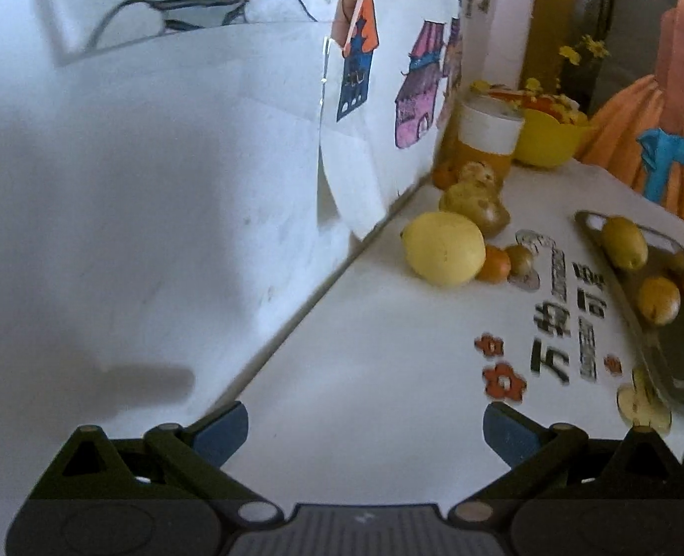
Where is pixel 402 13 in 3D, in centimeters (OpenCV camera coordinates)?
(3.6, -17.6, 19.6)

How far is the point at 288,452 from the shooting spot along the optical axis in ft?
0.547

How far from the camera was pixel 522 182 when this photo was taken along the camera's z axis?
0.457 m

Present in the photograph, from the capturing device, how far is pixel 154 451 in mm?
77

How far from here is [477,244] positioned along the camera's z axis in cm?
25.2

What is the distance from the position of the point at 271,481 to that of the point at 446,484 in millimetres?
86

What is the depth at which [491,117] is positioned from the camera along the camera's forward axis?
378mm

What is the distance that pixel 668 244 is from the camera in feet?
1.185

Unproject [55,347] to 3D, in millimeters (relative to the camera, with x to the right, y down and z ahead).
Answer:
(-89, 18, 87)

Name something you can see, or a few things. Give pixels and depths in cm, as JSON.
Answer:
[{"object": "white tablecloth", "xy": [392, 368], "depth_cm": 21.3}, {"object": "large yellow fruit", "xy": [443, 255], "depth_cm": 24.6}, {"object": "yellow bowl", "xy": [549, 139], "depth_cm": 44.6}]

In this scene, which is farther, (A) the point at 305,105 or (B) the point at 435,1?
(B) the point at 435,1

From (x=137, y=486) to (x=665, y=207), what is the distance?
3.902 feet

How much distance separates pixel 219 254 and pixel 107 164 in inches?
2.79

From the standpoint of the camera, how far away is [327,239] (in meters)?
0.246

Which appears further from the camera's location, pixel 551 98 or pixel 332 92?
pixel 551 98

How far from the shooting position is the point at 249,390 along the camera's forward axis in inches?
7.54

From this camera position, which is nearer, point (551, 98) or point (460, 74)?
point (551, 98)

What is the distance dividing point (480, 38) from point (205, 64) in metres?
0.555
